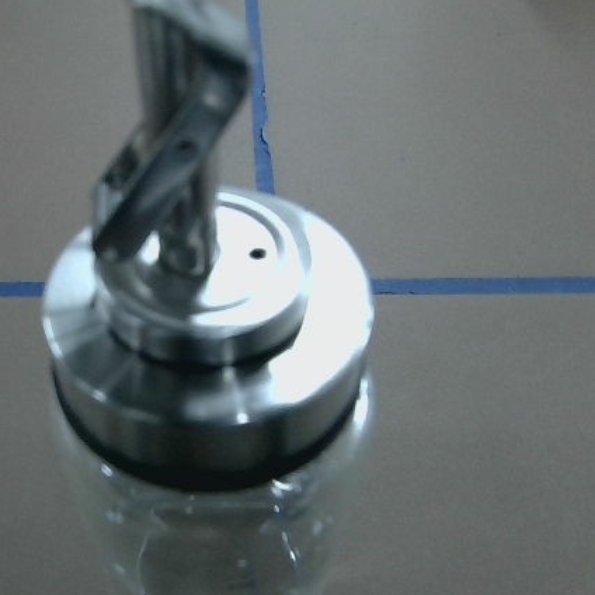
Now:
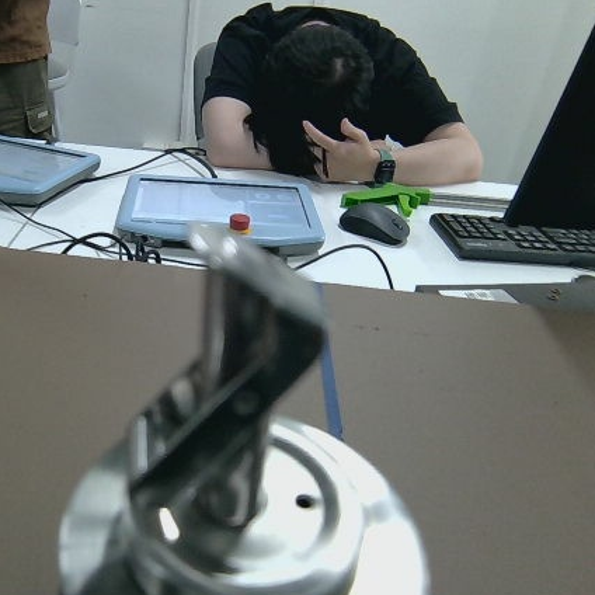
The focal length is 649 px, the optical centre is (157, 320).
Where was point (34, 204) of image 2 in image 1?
out of view
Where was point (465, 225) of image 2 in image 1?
out of view
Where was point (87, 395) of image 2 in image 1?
out of view
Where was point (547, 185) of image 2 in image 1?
out of view
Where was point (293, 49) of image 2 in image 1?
out of view
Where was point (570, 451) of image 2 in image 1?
[507, 78]
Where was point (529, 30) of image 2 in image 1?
out of view
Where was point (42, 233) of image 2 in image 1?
out of view
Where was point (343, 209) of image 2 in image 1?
out of view
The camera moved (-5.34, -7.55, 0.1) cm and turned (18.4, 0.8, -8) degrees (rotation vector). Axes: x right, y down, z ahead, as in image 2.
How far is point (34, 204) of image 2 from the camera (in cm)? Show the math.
Same point in image 1: out of view, so can't triangulate
Depth by eye: about 101.4 cm
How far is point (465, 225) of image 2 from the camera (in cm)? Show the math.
Same point in image 1: out of view, so can't triangulate
Depth by eye: about 100.6 cm
